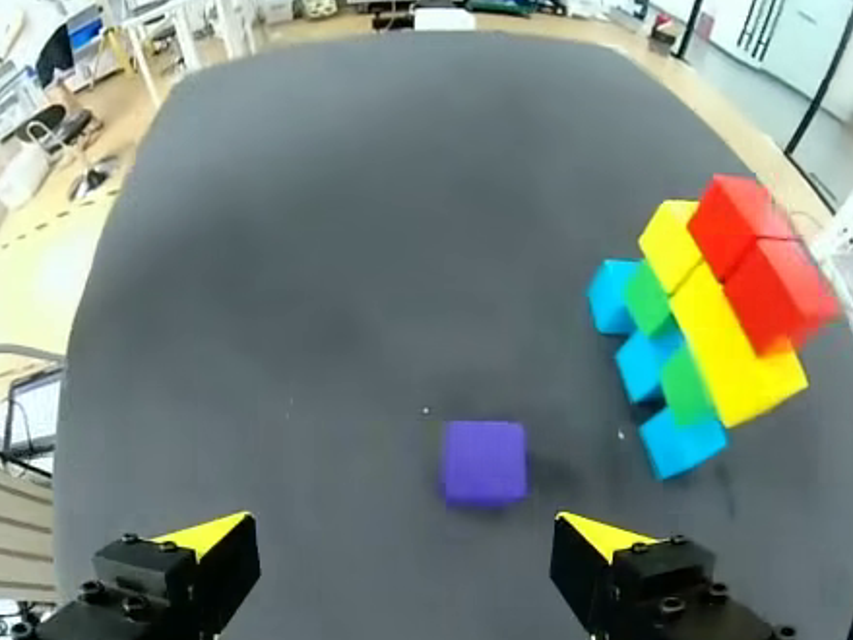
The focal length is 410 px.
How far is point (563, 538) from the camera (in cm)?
9.6
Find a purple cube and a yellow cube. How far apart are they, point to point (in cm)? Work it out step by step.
Purple cube: at (481, 452), depth ≈ 15.1 cm
Yellow cube: at (671, 253), depth ≈ 14.3 cm
Gap in the image plane ≈ 11.5 cm
Depth gap = 15.1 − 14.3 = 0.8 cm
Distance = √(gap in the image plane² + depth gap²) = √(11.5² + 0.8²) = 11.5 cm
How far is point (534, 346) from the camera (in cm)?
20.6
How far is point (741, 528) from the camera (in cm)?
16.2
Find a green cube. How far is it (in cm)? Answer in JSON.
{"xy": [646, 301], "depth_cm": 17.0}
